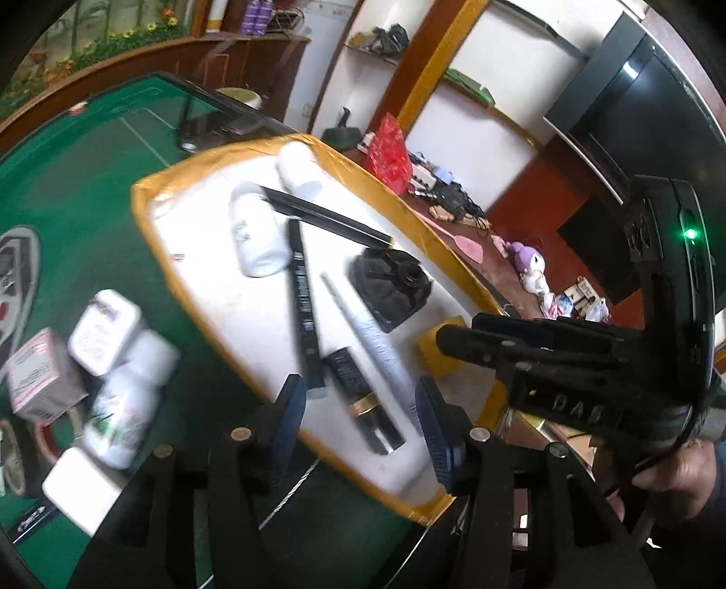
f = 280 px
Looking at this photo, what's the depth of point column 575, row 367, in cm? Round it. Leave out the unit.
9

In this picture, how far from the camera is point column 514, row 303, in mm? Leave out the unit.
954

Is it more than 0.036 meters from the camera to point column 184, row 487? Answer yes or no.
yes

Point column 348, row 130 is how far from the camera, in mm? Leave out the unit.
1156

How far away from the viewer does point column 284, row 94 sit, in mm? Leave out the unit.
1214

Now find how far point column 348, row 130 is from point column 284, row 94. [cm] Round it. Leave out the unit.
52

